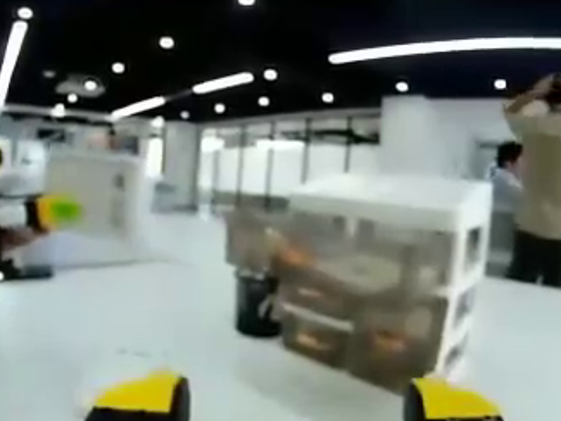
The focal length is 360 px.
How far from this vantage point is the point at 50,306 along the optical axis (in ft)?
1.791

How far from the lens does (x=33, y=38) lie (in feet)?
11.580

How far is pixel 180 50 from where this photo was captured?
14.187ft

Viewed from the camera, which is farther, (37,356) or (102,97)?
(102,97)

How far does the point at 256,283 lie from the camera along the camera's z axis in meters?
0.541

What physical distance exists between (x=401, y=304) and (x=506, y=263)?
78.30 inches

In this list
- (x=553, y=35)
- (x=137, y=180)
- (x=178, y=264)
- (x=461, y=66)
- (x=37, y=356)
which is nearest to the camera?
(x=137, y=180)

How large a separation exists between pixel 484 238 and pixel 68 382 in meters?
0.548

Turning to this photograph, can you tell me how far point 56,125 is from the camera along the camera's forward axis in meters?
5.254

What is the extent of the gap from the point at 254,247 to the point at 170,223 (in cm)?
142.0

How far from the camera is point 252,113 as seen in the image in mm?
5521

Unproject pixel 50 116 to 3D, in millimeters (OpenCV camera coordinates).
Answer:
(-3954, -1598, 5246)

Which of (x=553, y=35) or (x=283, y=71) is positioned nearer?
(x=553, y=35)

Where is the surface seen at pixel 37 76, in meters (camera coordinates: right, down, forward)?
(-3.977, -2.148, 4.696)

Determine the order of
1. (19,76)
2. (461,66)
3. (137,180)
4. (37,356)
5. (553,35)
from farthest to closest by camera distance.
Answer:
(19,76) > (461,66) > (553,35) > (37,356) > (137,180)

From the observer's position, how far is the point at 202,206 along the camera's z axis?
5641 millimetres

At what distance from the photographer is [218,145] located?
5612 millimetres

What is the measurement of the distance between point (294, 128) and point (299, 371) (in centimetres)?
516.3

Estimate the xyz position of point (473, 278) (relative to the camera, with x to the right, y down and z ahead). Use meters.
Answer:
(0.240, 0.086, 0.407)

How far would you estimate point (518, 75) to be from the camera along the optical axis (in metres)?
3.787

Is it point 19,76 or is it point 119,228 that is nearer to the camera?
point 119,228

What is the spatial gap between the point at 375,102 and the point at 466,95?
1348mm

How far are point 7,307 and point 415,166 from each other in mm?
5015
